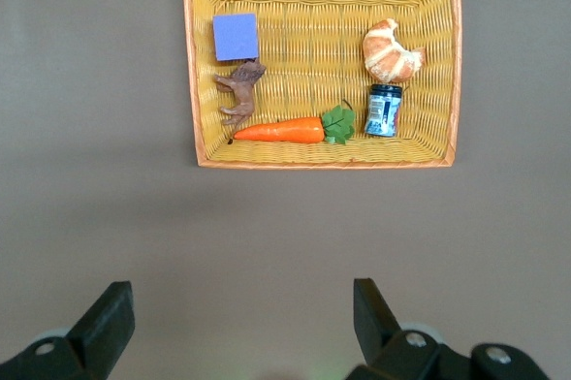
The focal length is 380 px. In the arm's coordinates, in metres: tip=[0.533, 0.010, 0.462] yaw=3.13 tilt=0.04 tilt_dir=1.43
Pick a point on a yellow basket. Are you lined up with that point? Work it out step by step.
Yellow basket: at (322, 158)
Spot straight below the gripper: (261, 141)
Error right in the picture: about 0.094 m
Error up in the picture: about -0.022 m
Picture right, in the arm's axes = (cos(yaw), sin(yaw)) = (cos(3.13), sin(3.13)) = (-1.000, 0.012)
Picture up, in the arm's axes = (-sin(yaw), cos(yaw)) = (-0.012, -1.000)
Move = error right * picture right + error up * picture up = 0.094 * (-1.000, 0.012) + (-0.022) * (-0.012, -1.000) = (-0.094, 0.023) m
New position = tip + move = (0.533, 0.010) + (-0.094, 0.023) = (0.439, 0.033) m
Length of the move = sqrt((-0.094)^2 + 0.023^2) = 0.097 m
Lined up (within 0.02 m)? 0.097 >= 0.02, so no
